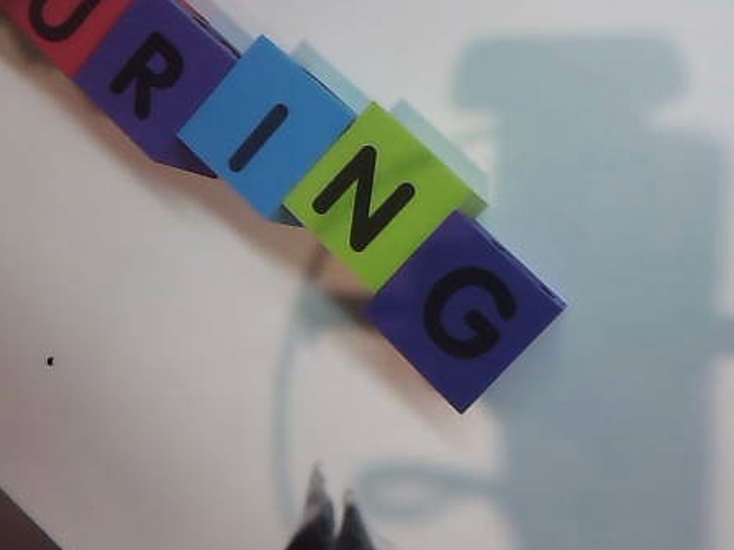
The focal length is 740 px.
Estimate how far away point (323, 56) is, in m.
0.326
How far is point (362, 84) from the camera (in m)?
0.321
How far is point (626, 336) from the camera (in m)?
0.290
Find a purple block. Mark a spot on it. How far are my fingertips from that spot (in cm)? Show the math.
Where the fingertips would meet: at (334, 518), depth ~ 9.6 cm
Purple block: at (462, 308), depth ~ 25.4 cm
Ahead = object depth - fingertip depth = 25.4 - 9.6 = 15.8 cm
Right of the fingertips ~ 2.9 cm
Down from the fingertips ~ -1.0 cm
Straight-line distance = sqrt(ahead**2 + right**2 + down**2) = sqrt(15.8**2 + 2.9**2 + (-1.0)**2) = 16.1 cm
